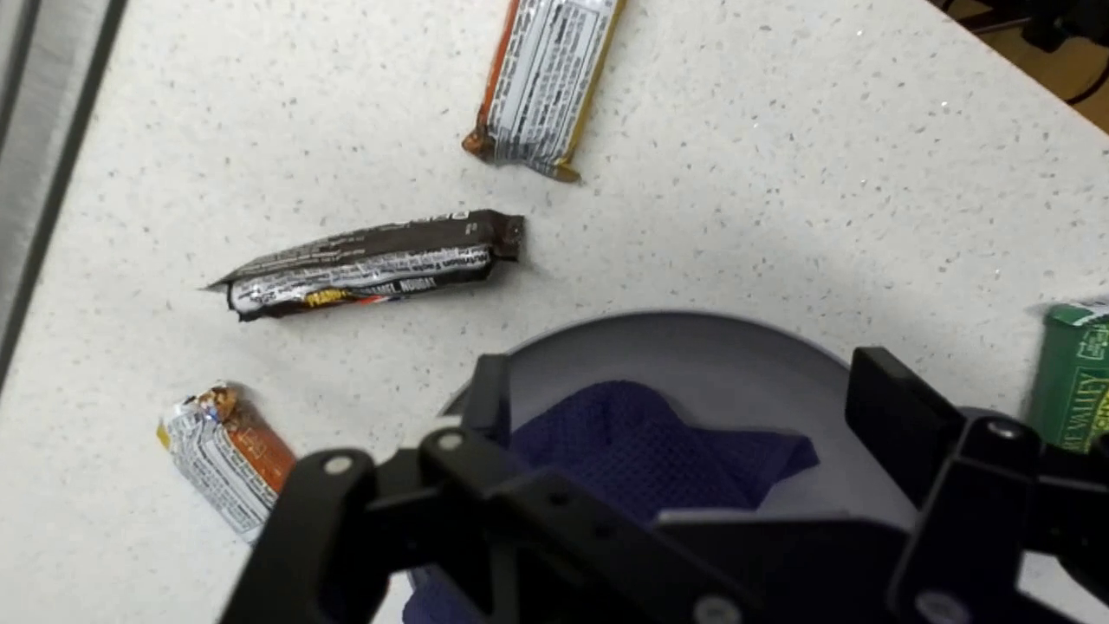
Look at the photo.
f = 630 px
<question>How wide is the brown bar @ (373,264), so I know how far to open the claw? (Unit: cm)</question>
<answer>3.1 centimeters.</answer>
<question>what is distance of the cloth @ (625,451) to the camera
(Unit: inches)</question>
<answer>10.5 inches.</answer>
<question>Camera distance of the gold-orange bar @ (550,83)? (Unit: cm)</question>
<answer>23.8 centimeters.</answer>
